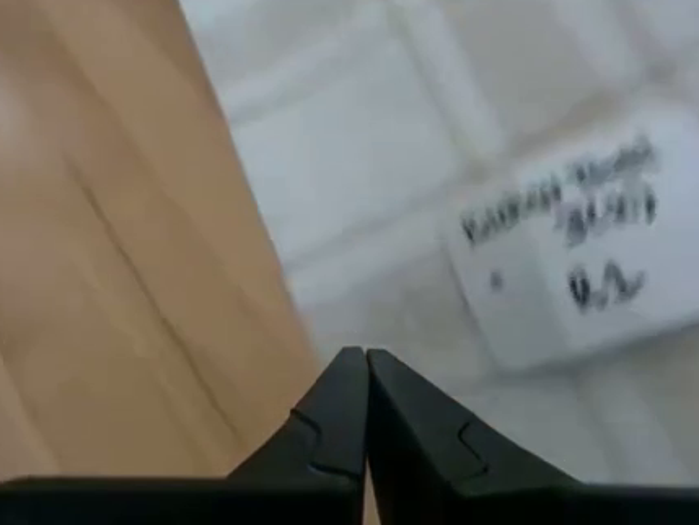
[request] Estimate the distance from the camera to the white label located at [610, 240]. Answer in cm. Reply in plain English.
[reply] Maybe 10.0 centimeters.
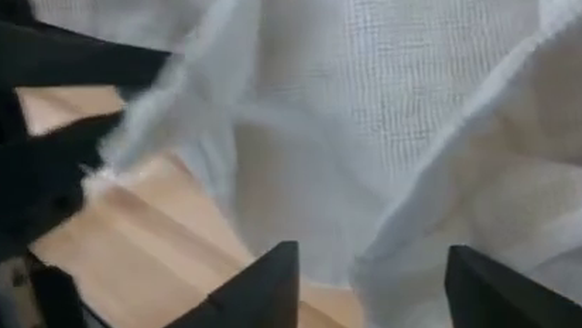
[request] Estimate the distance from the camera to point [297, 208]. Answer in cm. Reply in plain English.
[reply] Maybe 18.4 centimeters.
